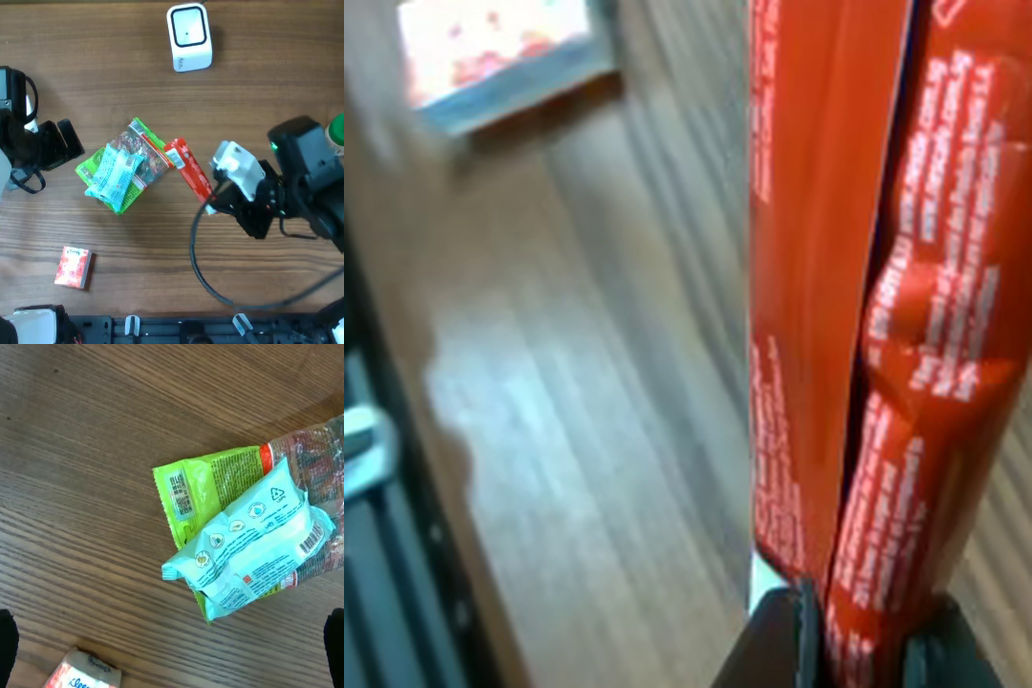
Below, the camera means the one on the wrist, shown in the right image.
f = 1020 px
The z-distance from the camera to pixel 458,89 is 38 cm.
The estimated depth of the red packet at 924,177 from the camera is 7 cm.
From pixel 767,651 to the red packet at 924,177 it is 4 cm.
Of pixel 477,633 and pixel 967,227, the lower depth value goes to pixel 967,227.
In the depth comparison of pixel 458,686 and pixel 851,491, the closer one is pixel 851,491.
